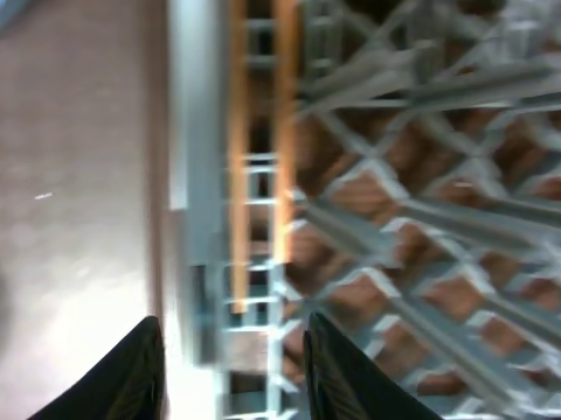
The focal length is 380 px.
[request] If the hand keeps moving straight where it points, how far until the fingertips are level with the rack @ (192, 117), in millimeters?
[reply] 27
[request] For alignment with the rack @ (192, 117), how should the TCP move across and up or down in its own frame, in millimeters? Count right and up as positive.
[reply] [-9, 52]
